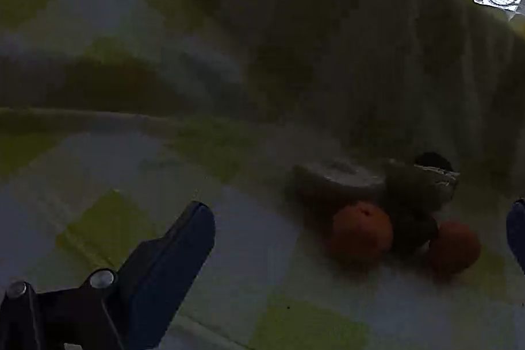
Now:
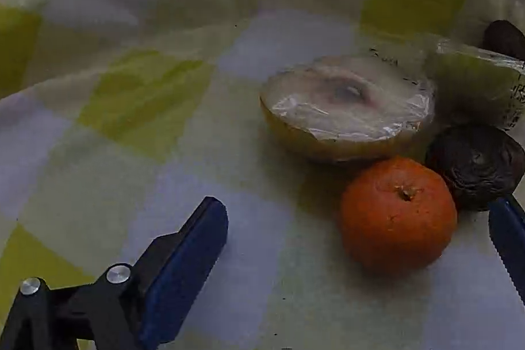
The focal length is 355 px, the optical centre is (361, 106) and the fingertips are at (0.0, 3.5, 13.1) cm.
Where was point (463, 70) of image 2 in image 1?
[403, 169]
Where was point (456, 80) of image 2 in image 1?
[398, 180]
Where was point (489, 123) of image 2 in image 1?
[418, 207]
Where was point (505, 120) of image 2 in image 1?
[429, 206]
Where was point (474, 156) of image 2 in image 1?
[408, 216]
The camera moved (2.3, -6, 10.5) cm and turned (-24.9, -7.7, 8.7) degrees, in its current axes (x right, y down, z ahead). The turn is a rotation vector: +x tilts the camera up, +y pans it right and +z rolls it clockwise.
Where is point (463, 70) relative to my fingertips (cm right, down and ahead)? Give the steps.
Same point in image 1: (403, 169)
Lens distortion: small
Without the rotation = (403, 169) rotated by (24.9, 7.7, -8.7) degrees = (452, 0)
Parallax in y = 0 - 70 = -70 px
Pixels from centre = 0 - 106 = -106 px
Depth = (focal length * move down - pixels from centre * move ahead) / parallax = (355 * (-6) - (-106) * 10.5) / (-70) = (-2130 - (-1113)) / (-70) = -1017 / (-70) = 14.5 cm
Right of the camera = (x - centre x) * depth / focal length = (463 - 361) * 14.5 / 355 = 4.2 cm
Down from the camera = (y - centre y) * depth / focal length = (70 - 106) * 14.5 / 355 = -1.5 cm
Offset = (right, down, depth) - fingertips = (4.2, -1.5, 14.5) - (0.0, 3.5, 13.1) = (4.2, -5.0, 1.4) cm
Is that point where the fingertips would close? no
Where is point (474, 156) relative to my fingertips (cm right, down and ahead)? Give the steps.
Same point in image 1: (408, 216)
Lens distortion: small
Without the rotation = (408, 216) rotated by (24.9, 7.7, -8.7) degrees = (460, 47)
Parallax in y = 47 - 156 = -109 px
Pixels from centre = 47 - 106 = -59 px
Depth = (focal length * move down - pixels from centre * move ahead) / parallax = (355 * (-6) - (-59) * 10.5) / (-109) = (-2130 - (-619.5)) / (-109) = -1510.5 / (-109) = 13.9 cm
Right of the camera: about 4.6 cm
Down from the camera: about 2.0 cm
Offset = (right, down, depth) - fingertips = (4.6, 2.0, 13.9) - (0.0, 3.5, 13.1) = (4.6, -1.5, 0.8) cm
Is that point where the fingertips would close? maybe
